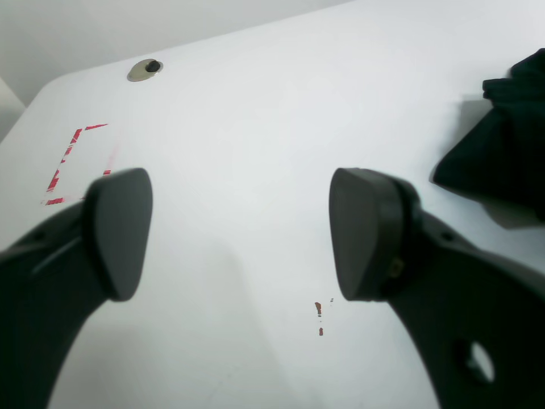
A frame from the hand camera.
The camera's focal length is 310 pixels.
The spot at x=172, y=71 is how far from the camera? It's 532 mm away.
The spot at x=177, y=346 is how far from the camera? It's 219 mm away.
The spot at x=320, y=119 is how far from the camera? It's 362 mm away.
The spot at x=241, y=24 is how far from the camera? It's 596 mm away.
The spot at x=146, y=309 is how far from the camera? It's 243 mm away.
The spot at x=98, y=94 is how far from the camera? It's 523 mm away.
